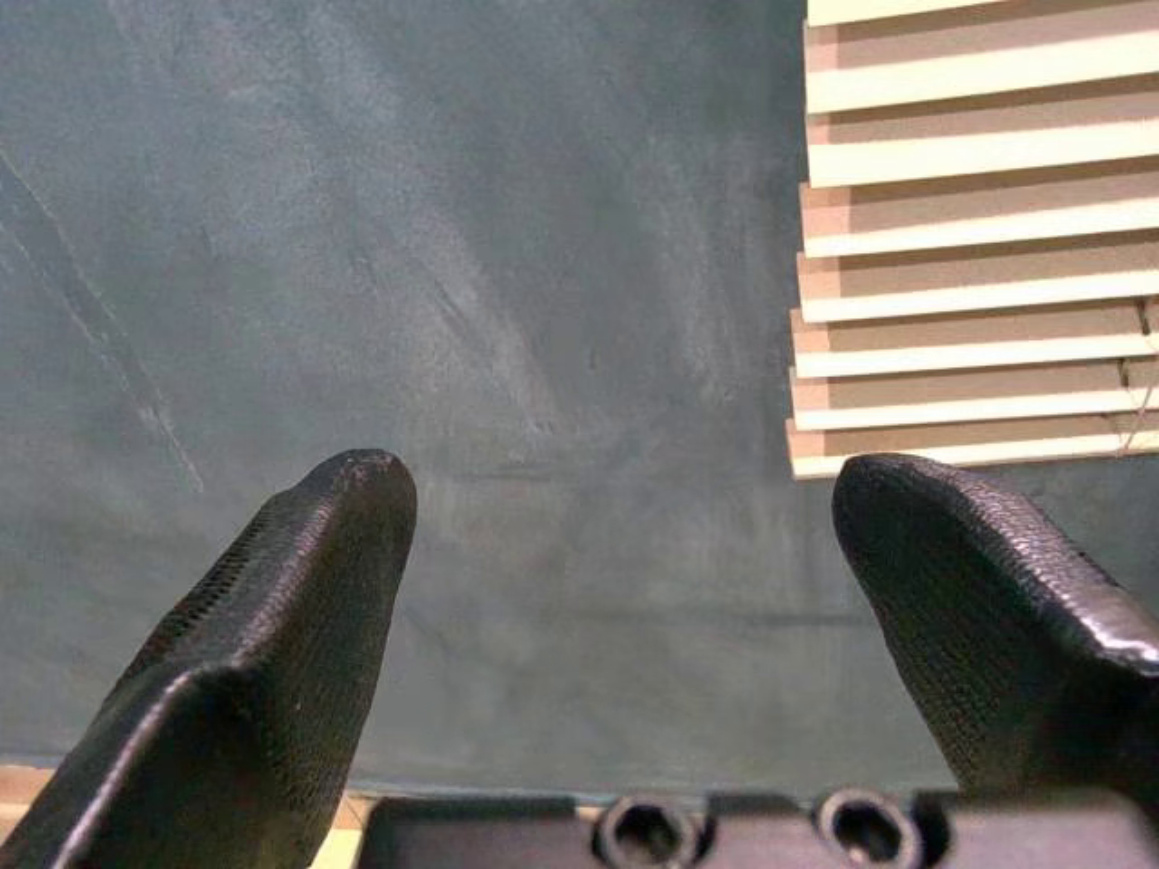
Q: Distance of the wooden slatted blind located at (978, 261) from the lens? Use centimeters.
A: 28.6 cm
